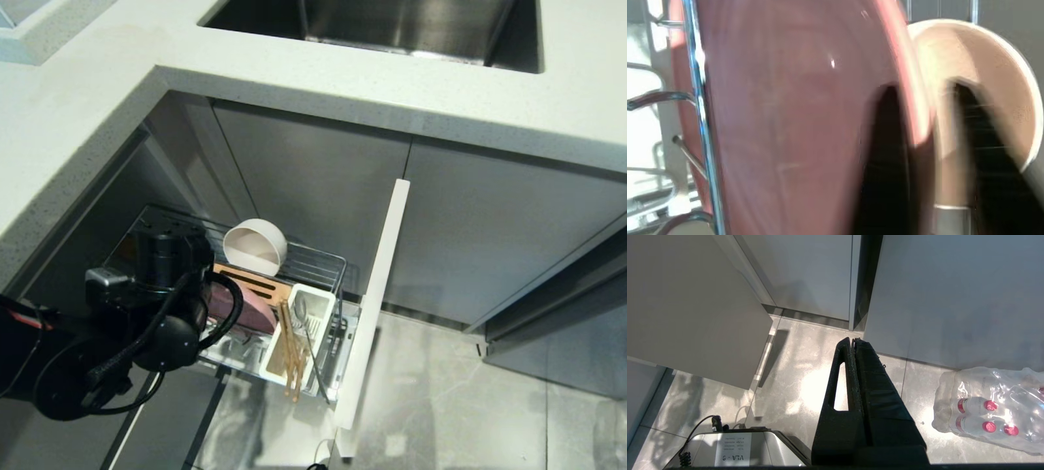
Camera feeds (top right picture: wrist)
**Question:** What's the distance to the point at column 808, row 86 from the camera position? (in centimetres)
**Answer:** 18.2

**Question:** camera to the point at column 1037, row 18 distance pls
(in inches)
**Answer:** 12.0

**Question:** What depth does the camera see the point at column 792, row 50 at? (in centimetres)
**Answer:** 18.4

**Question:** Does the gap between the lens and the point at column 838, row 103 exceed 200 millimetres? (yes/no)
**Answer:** No

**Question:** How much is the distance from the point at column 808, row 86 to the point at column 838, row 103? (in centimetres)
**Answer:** 1.9

